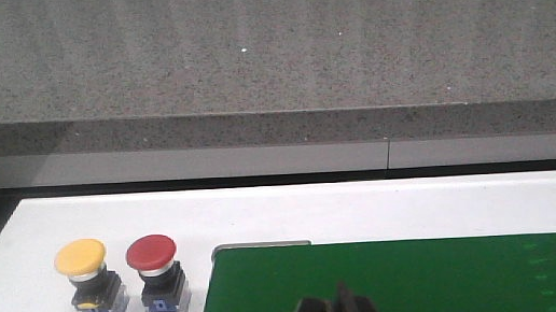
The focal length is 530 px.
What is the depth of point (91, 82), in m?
0.599
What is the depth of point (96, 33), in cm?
70.1
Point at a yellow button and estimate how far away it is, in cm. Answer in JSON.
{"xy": [81, 256], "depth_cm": 41.7}
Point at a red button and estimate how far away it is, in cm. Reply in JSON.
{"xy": [151, 251], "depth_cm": 42.0}
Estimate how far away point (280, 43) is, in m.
0.664
